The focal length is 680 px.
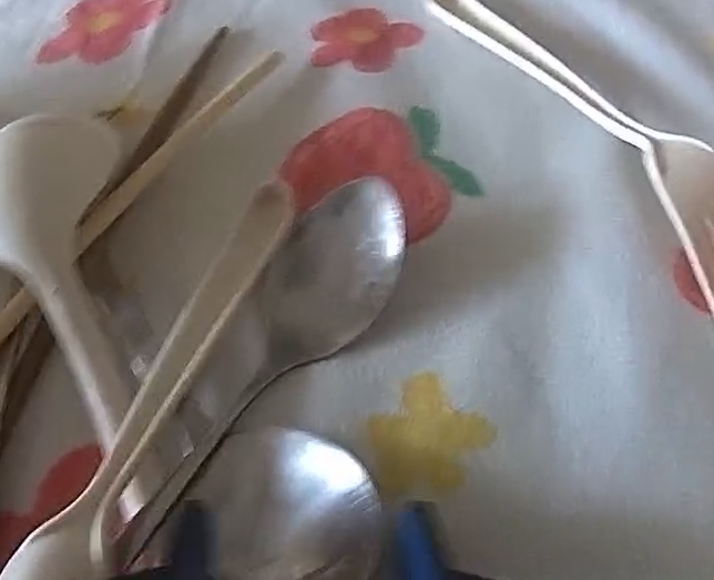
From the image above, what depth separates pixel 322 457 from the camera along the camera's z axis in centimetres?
13.1

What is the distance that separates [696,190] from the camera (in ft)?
0.449

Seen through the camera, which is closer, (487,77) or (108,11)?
(487,77)

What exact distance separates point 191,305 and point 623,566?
111mm

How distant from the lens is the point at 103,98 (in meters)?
0.215

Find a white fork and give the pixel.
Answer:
(642, 141)

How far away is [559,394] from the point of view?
0.450 ft

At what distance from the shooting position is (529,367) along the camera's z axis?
0.463ft

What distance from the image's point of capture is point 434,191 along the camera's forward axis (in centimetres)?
17.1

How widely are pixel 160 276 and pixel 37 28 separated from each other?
16.4 centimetres

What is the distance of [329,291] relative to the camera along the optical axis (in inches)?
6.24

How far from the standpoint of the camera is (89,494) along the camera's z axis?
12.4cm

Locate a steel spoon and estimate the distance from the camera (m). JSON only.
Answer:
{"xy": [298, 529], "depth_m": 0.123}

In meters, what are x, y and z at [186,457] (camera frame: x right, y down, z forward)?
(-0.036, 0.035, 0.138)

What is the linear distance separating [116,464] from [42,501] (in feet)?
0.091

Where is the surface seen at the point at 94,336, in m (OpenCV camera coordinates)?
(-0.059, 0.010, 0.146)

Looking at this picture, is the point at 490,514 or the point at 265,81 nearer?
the point at 490,514

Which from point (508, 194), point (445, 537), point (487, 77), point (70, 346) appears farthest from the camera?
point (487, 77)

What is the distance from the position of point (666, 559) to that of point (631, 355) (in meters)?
0.044
